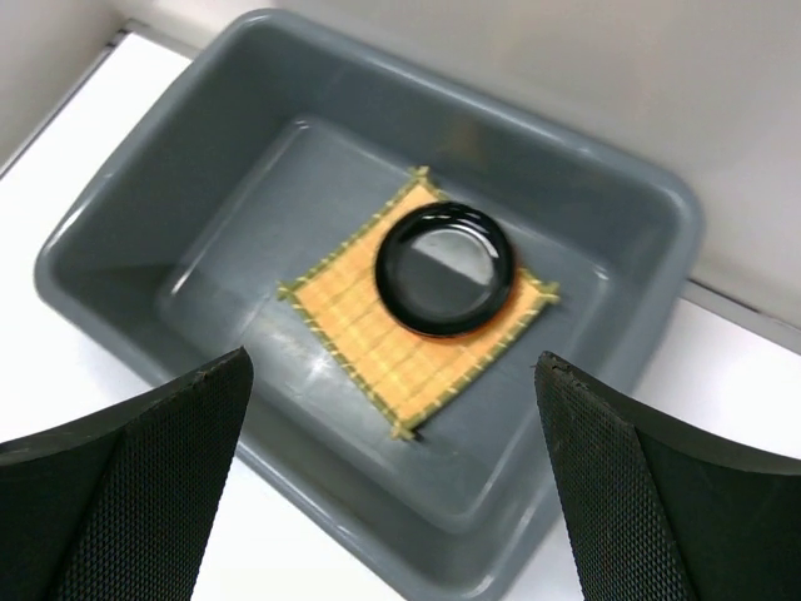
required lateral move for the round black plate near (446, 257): right
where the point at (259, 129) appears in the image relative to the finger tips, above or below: above
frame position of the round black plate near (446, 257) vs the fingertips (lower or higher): higher
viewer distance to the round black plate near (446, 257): 53 centimetres
